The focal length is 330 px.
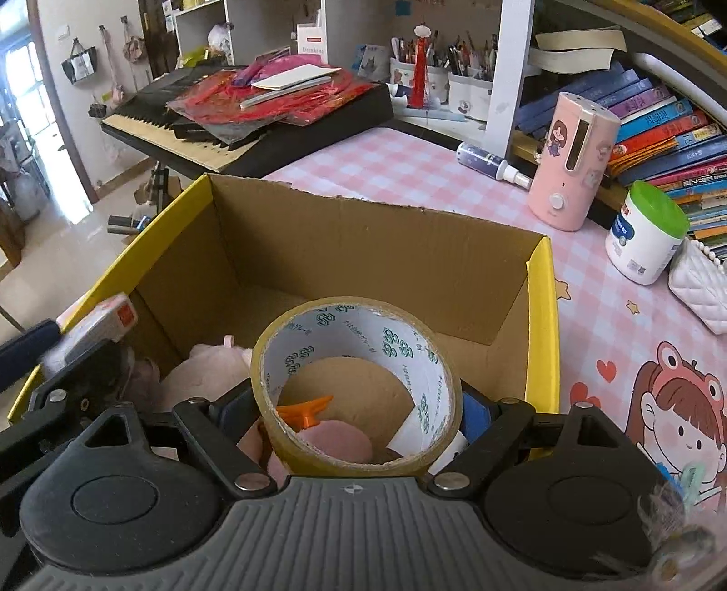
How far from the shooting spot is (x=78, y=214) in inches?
70.74

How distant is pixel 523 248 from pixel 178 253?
22.6 cm

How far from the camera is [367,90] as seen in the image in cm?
49.9

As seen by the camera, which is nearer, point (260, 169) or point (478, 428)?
point (478, 428)

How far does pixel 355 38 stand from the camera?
1.952ft

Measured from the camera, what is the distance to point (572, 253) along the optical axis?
33.9cm

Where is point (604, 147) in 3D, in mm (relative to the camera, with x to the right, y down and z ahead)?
(282, -171, 270)

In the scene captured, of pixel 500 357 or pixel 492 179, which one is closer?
pixel 500 357

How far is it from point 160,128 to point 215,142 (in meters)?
0.262

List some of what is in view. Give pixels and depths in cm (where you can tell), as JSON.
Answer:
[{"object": "green-printed white core", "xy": [359, 391], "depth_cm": 24.3}, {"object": "green lid", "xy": [660, 208]}, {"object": "pink checked tablecloth", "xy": [409, 163], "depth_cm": 45.8}, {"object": "little white box", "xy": [97, 327], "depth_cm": 12.3}, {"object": "pink cylindrical humidifier", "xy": [573, 159], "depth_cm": 29.6}, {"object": "pale pink soft toy", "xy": [204, 368], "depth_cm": 18.1}]

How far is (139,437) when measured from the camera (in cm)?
6.3

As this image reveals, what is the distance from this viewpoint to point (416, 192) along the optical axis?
0.408m

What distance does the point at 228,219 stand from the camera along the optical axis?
248 mm

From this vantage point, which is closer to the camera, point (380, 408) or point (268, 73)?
point (380, 408)

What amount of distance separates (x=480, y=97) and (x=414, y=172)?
289mm

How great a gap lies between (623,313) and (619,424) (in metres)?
0.136

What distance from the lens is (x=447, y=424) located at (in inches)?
4.24

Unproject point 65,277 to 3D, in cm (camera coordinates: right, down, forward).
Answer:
(-163.0, -13.9, 141.8)
